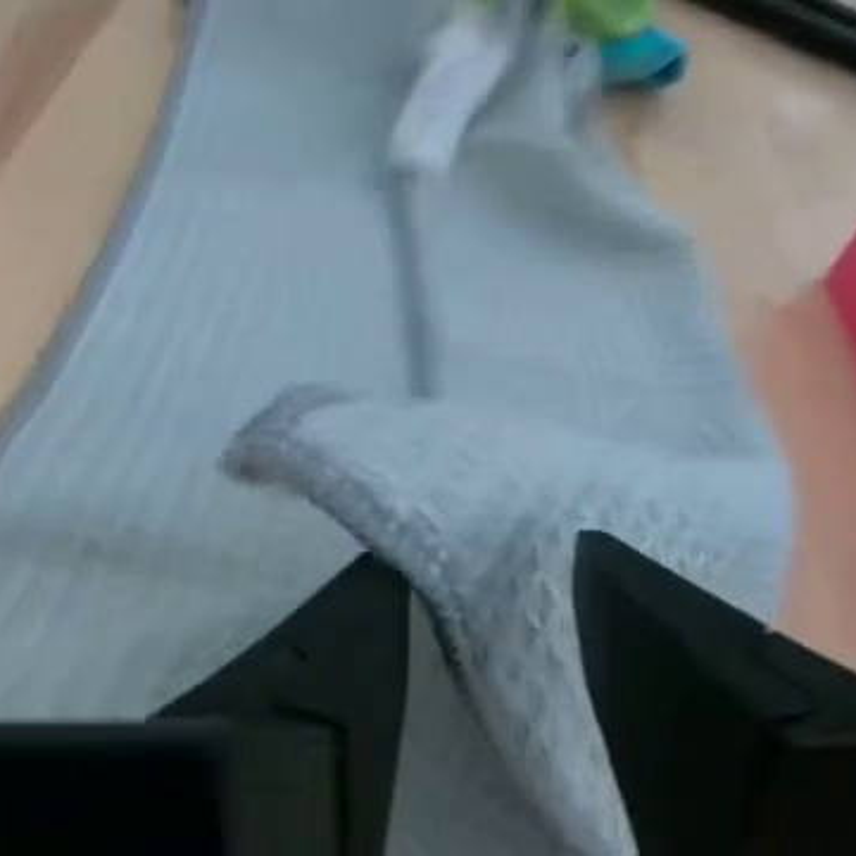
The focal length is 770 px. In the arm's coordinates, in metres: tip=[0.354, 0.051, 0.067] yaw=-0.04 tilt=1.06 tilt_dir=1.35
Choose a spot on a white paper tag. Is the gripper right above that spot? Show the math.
White paper tag: at (471, 48)
Spot straight below the gripper: (352, 730)
Offset right in the image ≈ 0.025 m
Offset up in the image ≈ 0.266 m
Image right, in the arm's axes = (cos(yaw), sin(yaw)) = (cos(-0.04), sin(-0.04)) = (0.999, -0.040)
Image up, in the arm's axes = (-sin(yaw), cos(yaw)) = (0.040, 0.999)
Move = offset right · image right + offset up · image up = 0.025 · (0.999, -0.040) + 0.266 · (0.040, 0.999) = (0.036, 0.265) m
Goal = tip + move = (0.354, 0.051) + (0.036, 0.265) = (0.390, 0.316) m
Distance to move = √(0.036² + 0.265²) = 0.267 m
Lined up (within 0.02 m)? 0.267 ≥ 0.02, so no
